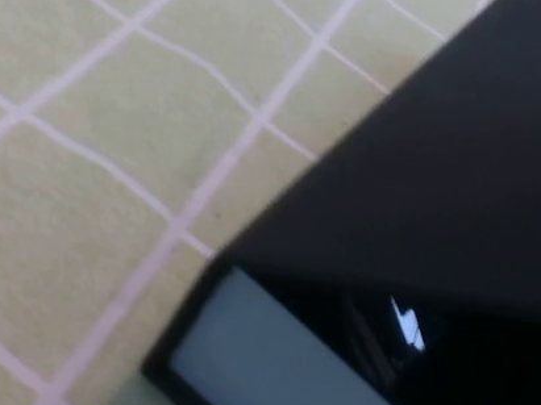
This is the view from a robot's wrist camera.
**Estimate the camera's range to pixel (36, 268). Answer in centimetres. Reply in plain English.**
It's about 14.6 centimeters away.

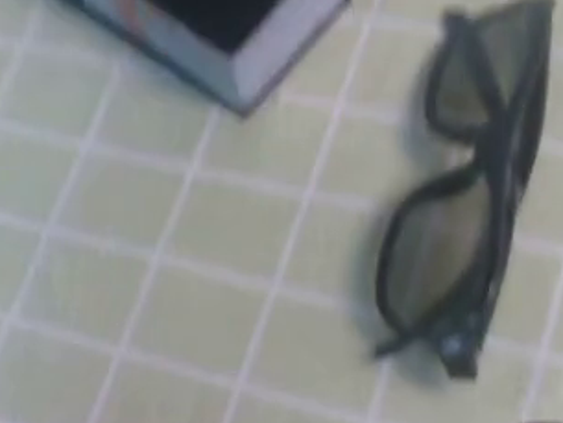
**Estimate the camera's range to pixel (277, 285). Answer in centimetres. Reply in plain English.**
It's about 41.5 centimeters away.

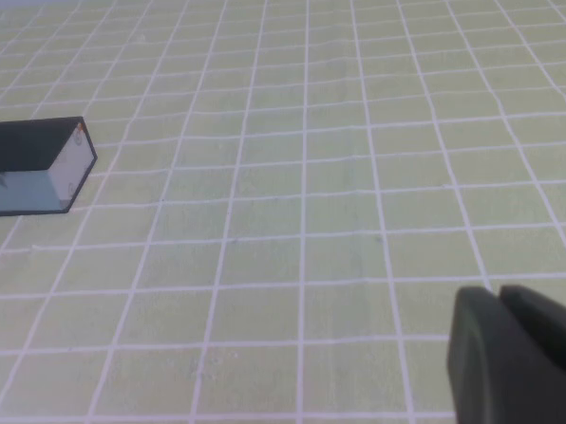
**Estimate the camera's range to pixel (462, 323). Answer in centimetres. Reply in plain English.**
It's about 11.1 centimeters away.

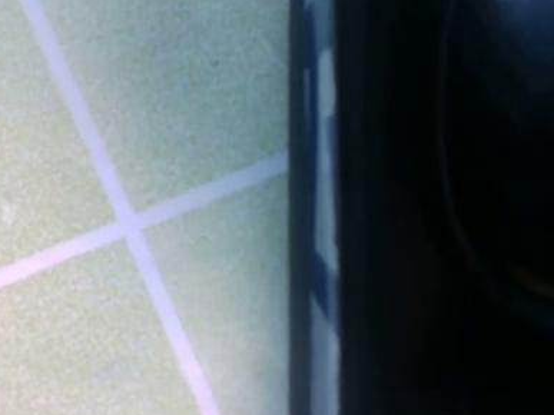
**Estimate the camera's range to pixel (208, 70). Answer in centimetres. Reply in plain English.**
It's about 13.1 centimeters away.

